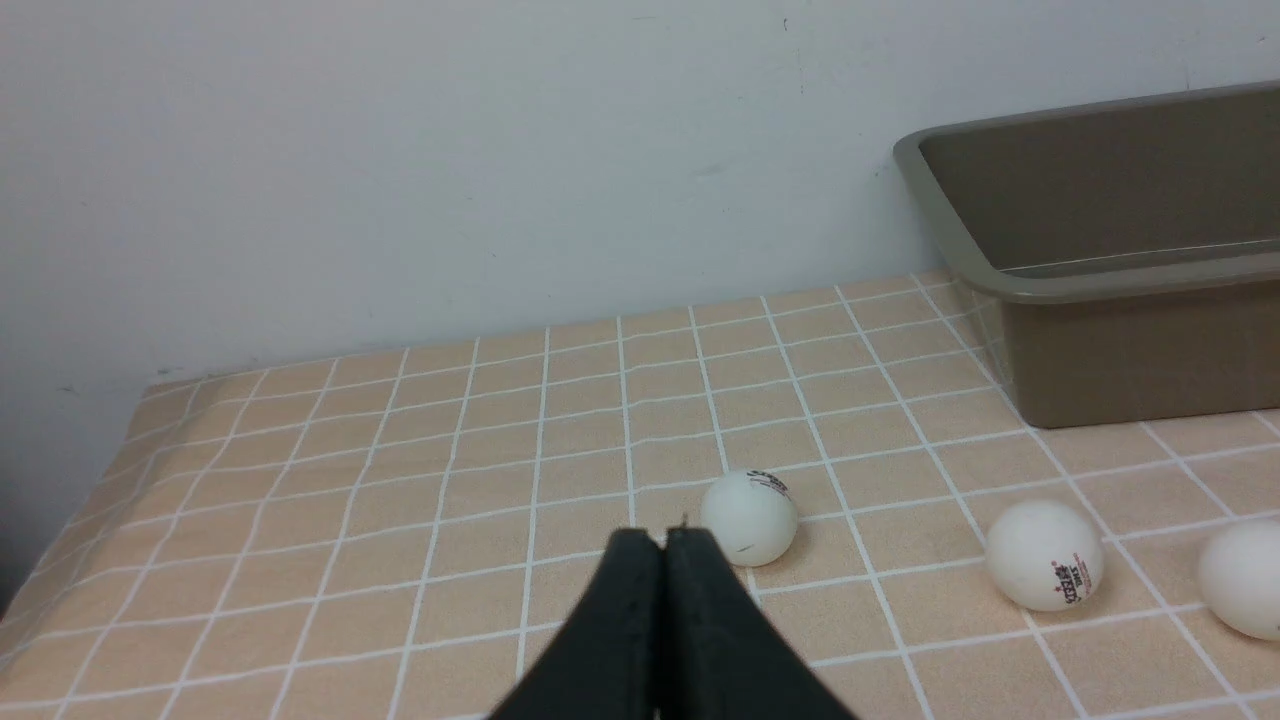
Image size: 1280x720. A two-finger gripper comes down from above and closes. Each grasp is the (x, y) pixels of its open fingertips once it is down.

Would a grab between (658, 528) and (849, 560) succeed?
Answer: Yes

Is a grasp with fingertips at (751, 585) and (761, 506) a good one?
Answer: Yes

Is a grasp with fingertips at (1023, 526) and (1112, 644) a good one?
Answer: Yes

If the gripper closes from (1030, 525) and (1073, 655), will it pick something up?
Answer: Yes

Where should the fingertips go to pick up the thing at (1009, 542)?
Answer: [[952, 568], [1136, 600]]

